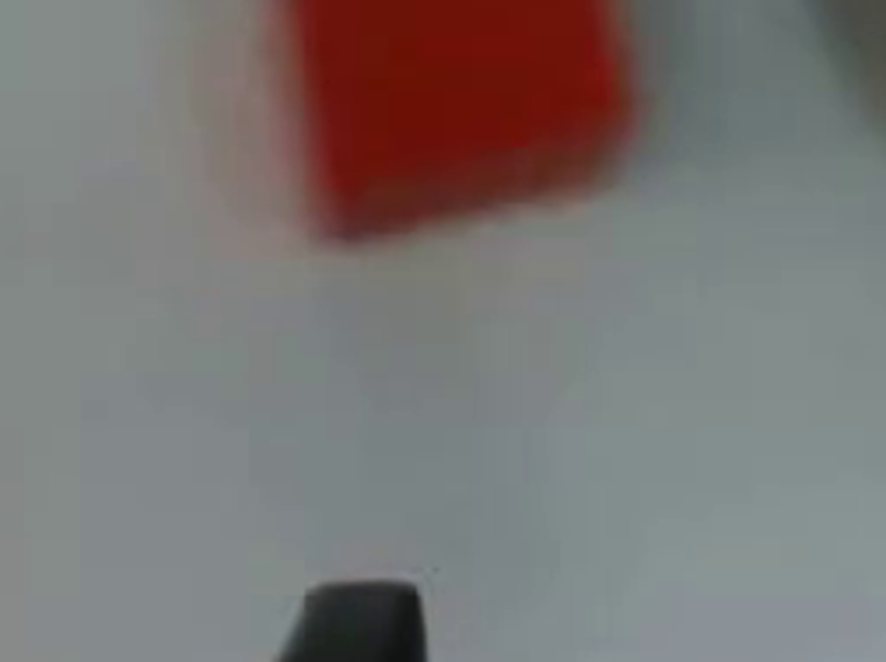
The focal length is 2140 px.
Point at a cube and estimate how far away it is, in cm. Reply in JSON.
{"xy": [453, 29], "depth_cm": 32.1}
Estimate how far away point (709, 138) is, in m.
0.367
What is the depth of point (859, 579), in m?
0.343
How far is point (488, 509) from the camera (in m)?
0.344
